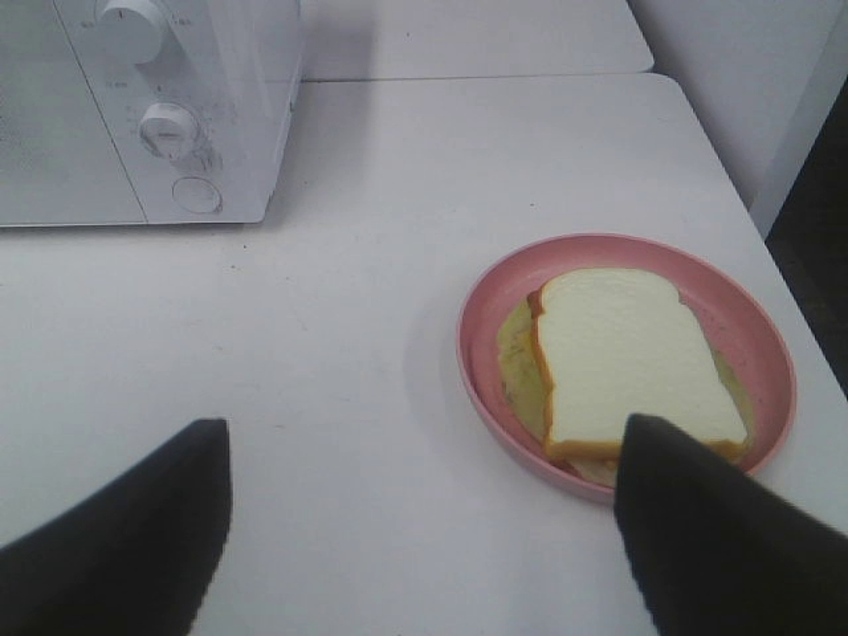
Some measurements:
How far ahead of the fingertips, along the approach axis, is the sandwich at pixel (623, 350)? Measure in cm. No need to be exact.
25 centimetres

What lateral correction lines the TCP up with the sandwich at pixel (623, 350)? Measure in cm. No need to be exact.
right: 12 centimetres

